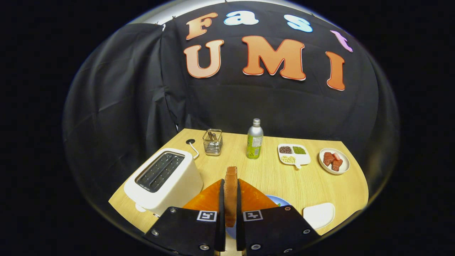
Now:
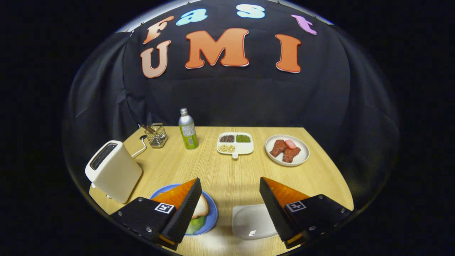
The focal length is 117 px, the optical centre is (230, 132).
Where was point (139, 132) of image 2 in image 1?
[182, 135]
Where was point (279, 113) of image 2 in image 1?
[324, 127]
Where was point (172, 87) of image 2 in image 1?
[224, 91]
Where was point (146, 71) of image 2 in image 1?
[192, 70]
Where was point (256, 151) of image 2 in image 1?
[312, 162]
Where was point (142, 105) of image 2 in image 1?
[182, 105]
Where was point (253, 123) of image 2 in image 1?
[302, 134]
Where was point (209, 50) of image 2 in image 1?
[269, 59]
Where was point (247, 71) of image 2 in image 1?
[303, 85]
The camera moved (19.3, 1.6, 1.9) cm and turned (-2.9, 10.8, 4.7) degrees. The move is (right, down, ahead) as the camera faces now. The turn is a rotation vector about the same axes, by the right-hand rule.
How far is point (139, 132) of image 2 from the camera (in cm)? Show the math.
In image 1: (182, 135)
Lens distortion: too large to triangulate
Estimated depth ≈ 61.7 cm
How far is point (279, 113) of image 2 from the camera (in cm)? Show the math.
In image 1: (324, 127)
Lens distortion: too large to triangulate
Estimated depth ≈ 67.9 cm
